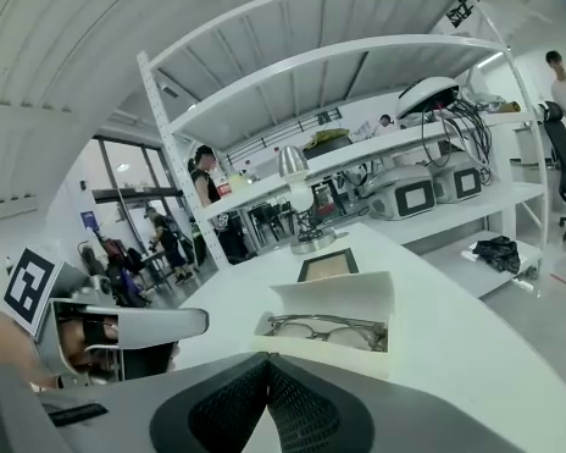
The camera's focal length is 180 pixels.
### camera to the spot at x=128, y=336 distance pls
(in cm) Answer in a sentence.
Along the camera's viewing axis, the spot at x=128, y=336 is 10 cm out.

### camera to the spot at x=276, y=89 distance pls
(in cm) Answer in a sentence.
Along the camera's viewing axis, the spot at x=276, y=89 is 79 cm out.

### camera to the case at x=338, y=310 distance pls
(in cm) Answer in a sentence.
Along the camera's viewing axis, the case at x=338, y=310 is 20 cm out.

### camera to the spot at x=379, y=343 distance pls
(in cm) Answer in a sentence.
Along the camera's viewing axis, the spot at x=379, y=343 is 13 cm out.

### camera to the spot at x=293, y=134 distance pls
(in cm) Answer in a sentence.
Along the camera's viewing axis, the spot at x=293, y=134 is 525 cm out.

